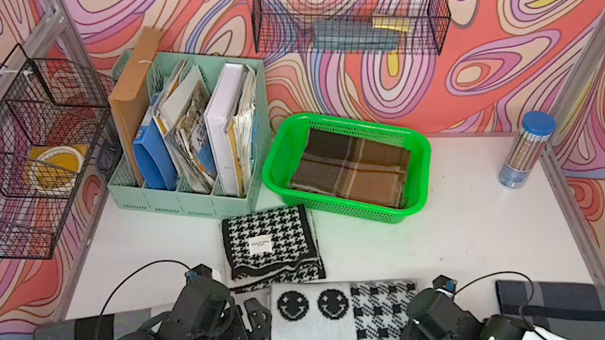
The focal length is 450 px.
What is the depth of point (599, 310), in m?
0.893
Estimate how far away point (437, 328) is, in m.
0.646
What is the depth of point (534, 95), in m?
1.169
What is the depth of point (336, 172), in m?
1.092
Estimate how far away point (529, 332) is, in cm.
58.0
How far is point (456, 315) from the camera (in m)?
0.642
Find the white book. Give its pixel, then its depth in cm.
(230, 111), 90.6 cm
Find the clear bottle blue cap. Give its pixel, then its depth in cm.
(538, 126), 98.1 cm
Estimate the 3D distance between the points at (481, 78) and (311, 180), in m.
0.505
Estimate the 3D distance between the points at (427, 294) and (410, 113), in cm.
65.4
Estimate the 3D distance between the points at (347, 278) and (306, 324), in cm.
14.9
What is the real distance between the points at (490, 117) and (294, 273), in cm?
71.0
